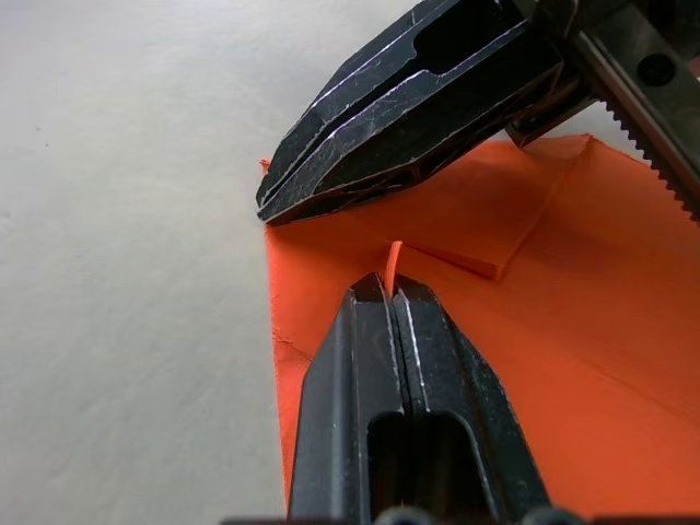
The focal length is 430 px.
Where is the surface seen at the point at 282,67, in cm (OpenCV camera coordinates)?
(-2.3, -6.7, 14.9)

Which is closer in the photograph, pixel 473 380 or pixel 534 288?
pixel 473 380

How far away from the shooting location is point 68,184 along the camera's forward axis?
0.12 meters

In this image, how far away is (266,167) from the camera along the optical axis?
0.12m

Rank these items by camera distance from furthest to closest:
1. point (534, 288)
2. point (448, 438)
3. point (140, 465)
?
point (534, 288)
point (140, 465)
point (448, 438)

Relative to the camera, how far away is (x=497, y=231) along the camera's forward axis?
11.2cm

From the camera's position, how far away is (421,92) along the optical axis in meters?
0.09

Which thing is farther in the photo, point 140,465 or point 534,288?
point 534,288

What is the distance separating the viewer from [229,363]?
0.301 feet

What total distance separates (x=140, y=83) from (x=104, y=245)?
0.07 meters

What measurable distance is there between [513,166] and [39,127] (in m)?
0.14

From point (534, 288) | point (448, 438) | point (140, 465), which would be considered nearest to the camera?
point (448, 438)

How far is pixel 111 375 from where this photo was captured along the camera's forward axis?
8.9 cm

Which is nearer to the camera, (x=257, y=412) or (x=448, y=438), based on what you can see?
(x=448, y=438)

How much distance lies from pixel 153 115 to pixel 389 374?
0.12m

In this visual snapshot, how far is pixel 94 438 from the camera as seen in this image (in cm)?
8.2

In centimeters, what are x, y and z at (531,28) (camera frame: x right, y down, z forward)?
(3.5, -4.5, 8.2)

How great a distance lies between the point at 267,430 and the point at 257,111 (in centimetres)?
9.7

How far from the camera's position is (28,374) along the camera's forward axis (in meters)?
0.09

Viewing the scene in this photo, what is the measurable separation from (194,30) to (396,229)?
11.6cm

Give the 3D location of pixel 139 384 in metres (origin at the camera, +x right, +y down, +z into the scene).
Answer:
(-0.043, 0.025, 0.088)

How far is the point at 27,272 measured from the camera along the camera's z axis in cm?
10.2
